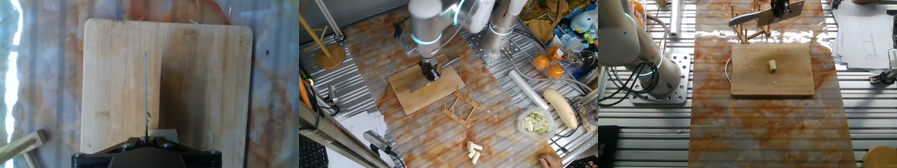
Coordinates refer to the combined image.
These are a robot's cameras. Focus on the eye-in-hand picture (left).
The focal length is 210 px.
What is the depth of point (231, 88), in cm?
30.3
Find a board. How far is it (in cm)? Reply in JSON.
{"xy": [205, 84], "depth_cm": 30.0}
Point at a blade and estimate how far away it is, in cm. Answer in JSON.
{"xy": [146, 93], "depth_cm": 28.4}
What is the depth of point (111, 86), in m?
0.293
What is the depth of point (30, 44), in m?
0.302
